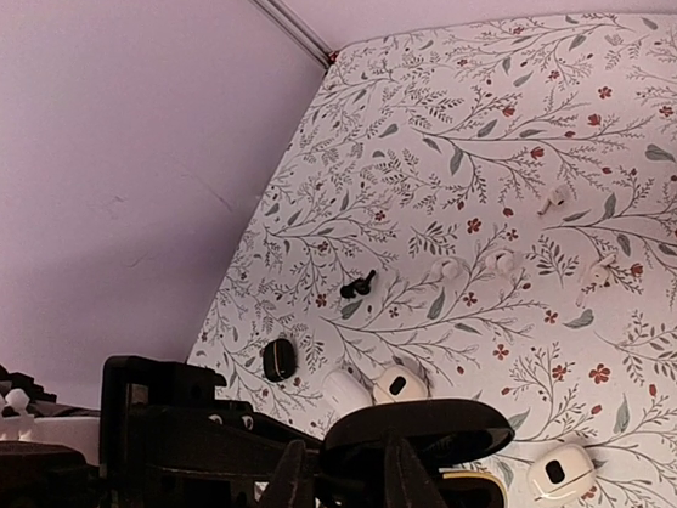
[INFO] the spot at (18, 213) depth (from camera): 48.3cm
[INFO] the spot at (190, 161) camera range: 66.1cm
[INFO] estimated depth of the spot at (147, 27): 55.1cm
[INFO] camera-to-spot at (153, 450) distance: 11.7cm
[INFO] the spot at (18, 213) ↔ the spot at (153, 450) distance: 56.3cm
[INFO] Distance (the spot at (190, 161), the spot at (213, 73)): 15.9cm
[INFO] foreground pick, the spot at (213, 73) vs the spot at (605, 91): the spot at (605, 91)
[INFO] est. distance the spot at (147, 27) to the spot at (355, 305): 54.0cm
